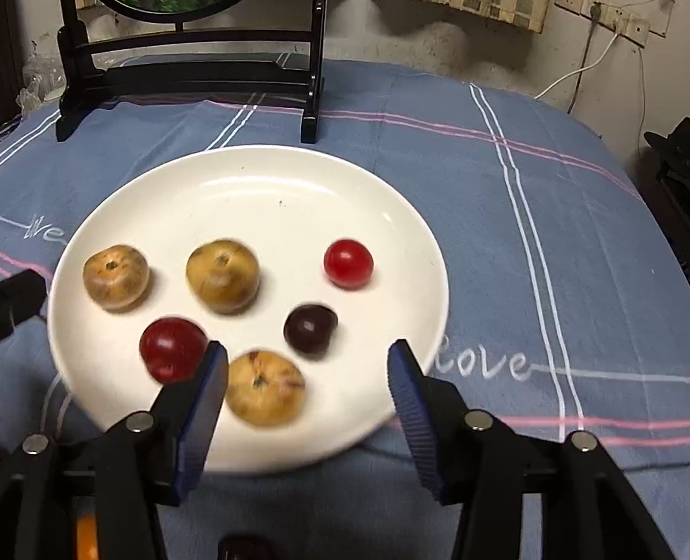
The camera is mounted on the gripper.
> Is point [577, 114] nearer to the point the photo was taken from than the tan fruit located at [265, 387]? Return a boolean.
False
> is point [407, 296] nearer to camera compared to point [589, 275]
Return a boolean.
True
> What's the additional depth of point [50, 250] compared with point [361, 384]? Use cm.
Approx. 3.0 centimeters.
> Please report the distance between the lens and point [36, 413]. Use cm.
Approx. 16.0 centimeters.
